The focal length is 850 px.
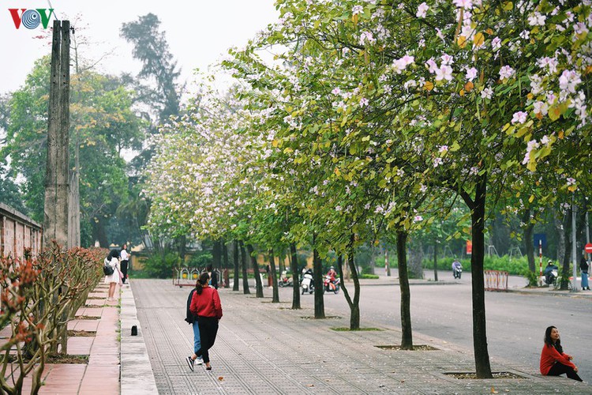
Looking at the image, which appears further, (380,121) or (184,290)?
(184,290)

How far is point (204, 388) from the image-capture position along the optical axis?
37.1 feet

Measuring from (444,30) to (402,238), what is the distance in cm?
771

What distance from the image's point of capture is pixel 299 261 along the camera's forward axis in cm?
6306

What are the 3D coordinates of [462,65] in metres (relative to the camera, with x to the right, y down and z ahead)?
(1.73, -1.38, 8.89)

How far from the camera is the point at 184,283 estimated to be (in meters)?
48.6

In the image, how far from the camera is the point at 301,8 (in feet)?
39.9

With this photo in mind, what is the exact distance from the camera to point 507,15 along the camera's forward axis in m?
8.08

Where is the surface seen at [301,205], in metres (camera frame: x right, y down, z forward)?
(0.09, 0.12, 13.66)

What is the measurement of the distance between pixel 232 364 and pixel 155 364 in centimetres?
124

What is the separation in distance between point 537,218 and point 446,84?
14.1 ft

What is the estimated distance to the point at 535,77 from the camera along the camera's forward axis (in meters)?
6.84

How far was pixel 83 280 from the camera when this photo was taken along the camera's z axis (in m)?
15.8

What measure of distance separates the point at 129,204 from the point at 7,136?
12147mm

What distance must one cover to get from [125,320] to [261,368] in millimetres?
7018

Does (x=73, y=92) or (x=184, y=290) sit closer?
(x=184, y=290)

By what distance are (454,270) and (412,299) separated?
26.0 meters

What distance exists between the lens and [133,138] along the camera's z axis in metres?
77.2

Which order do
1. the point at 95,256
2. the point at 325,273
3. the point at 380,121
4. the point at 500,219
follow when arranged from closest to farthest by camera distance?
the point at 380,121, the point at 95,256, the point at 325,273, the point at 500,219

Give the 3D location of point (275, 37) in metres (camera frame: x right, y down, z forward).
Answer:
(-0.28, -2.26, 12.07)

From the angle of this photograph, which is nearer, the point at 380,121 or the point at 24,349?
the point at 380,121

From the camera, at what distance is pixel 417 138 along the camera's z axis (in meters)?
10.9

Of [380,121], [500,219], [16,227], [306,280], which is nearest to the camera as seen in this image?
[380,121]
